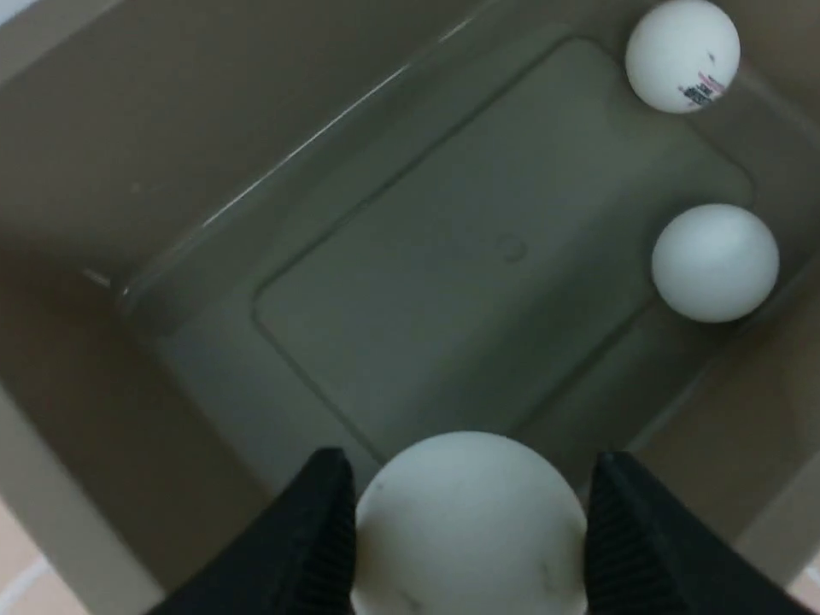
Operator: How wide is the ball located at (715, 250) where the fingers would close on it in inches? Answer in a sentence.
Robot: A grasp on the ball located at (715, 250) requires a jaw opening of about 1.7 inches.
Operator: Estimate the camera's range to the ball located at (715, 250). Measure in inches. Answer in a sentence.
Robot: Along the camera's viewing axis, the ball located at (715, 250) is 9.9 inches out.
